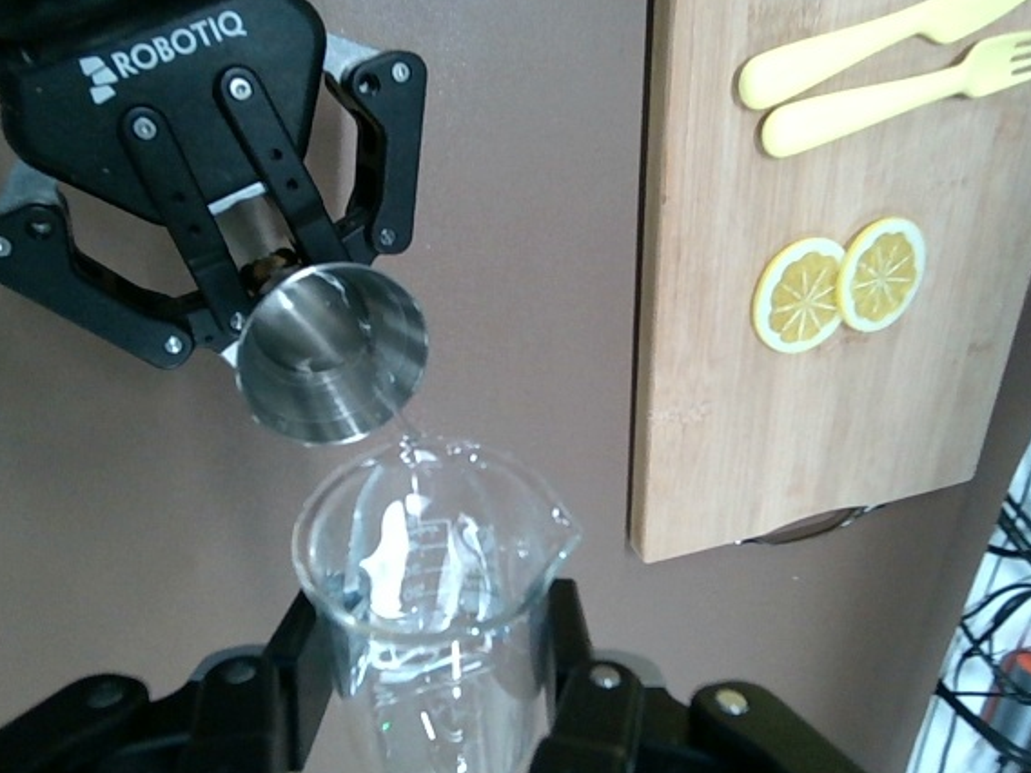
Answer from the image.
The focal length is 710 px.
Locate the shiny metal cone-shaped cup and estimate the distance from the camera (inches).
(334,360), 5.9 inches
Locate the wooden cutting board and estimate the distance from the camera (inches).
(703,285), 12.8 inches
